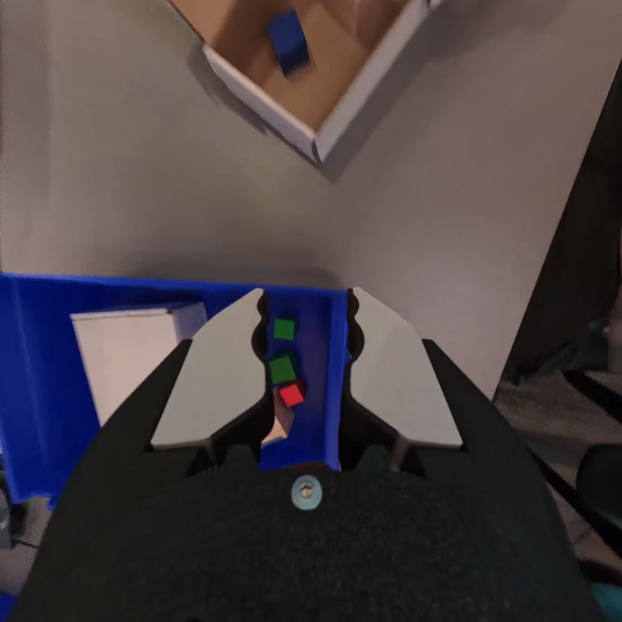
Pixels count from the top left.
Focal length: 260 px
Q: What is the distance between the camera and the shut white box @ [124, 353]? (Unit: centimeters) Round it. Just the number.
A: 25
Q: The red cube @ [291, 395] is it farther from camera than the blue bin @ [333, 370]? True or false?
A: true
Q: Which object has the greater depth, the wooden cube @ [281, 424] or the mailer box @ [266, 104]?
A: wooden cube
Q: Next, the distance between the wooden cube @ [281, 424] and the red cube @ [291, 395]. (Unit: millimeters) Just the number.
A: 28
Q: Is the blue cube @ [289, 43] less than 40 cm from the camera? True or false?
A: true
